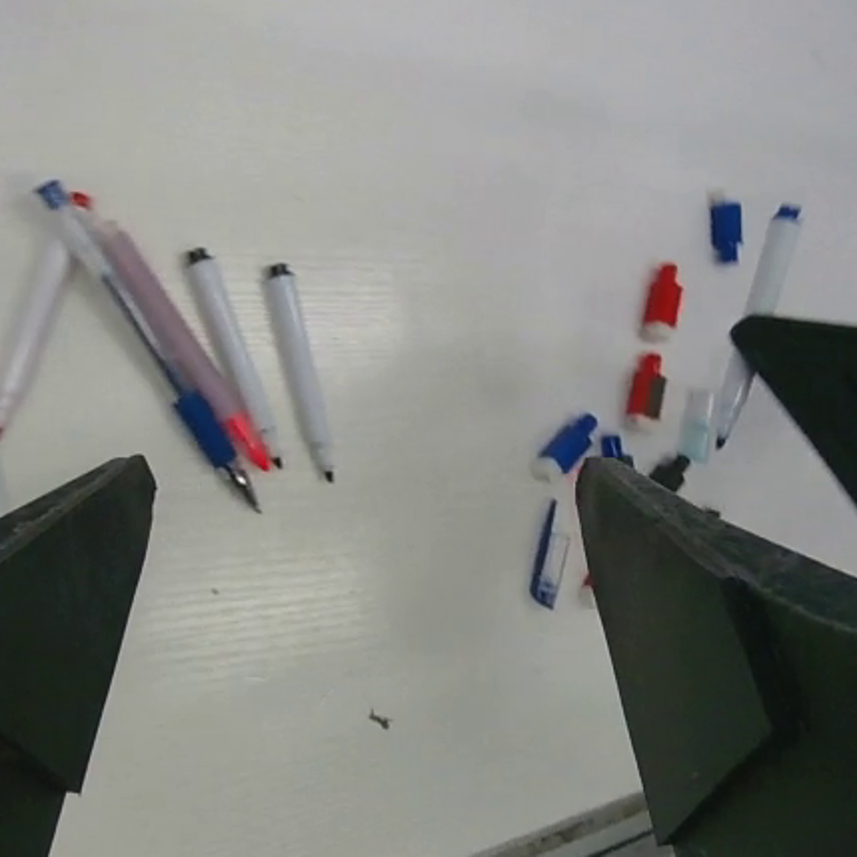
[request] Which is the shorter reach from the fingertips, the red cap near [666, 292] or the white blue-ended pen near [782, 228]? Tell me briefly.
[reply] closer: the red cap
